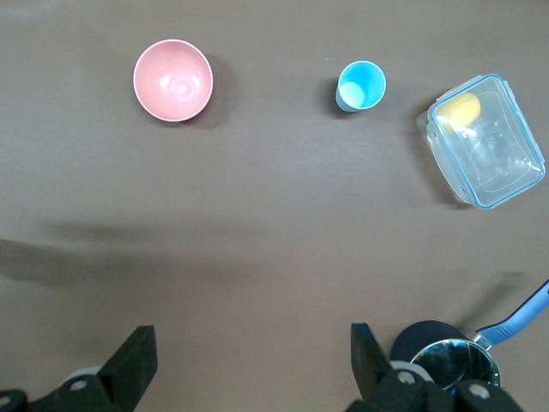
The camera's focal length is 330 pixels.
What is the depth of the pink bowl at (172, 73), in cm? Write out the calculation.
Physical size: about 13.1 cm
Edge pixels: (144, 51), (202, 109)
Apparent size = sqrt((202 - 144)^2 + (109 - 51)^2) = 82 px
Distance from the camera = focal length * physical size / apparent size = 330 * 13.1 / 82 = 52.7 cm
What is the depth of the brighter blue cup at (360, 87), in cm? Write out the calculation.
Physical size: about 8.5 cm
Edge pixels: (360, 61), (360, 110)
Apparent size = 110 - 61 = 49 px
Distance from the camera = focal length * physical size / apparent size = 330 * 8.5 / 49 = 57.2 cm
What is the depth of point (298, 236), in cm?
63.2
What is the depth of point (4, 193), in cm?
62.1
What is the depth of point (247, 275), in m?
0.639
